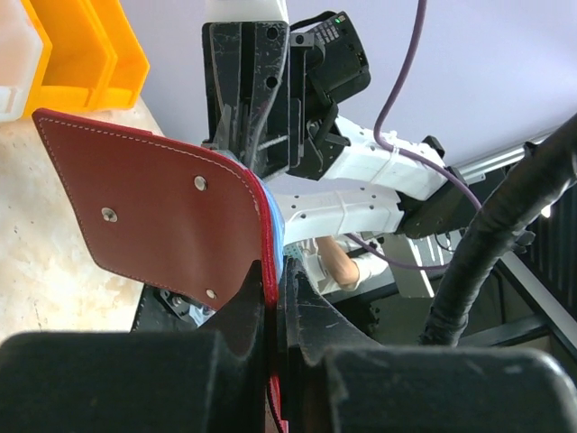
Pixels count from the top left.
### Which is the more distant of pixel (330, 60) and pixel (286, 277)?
pixel (330, 60)

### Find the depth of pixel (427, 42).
approx. 28.8 in

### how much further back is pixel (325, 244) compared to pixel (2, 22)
approx. 47.5 in

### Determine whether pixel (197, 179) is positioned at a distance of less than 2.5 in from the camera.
no

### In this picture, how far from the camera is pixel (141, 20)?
approx. 26.0 in

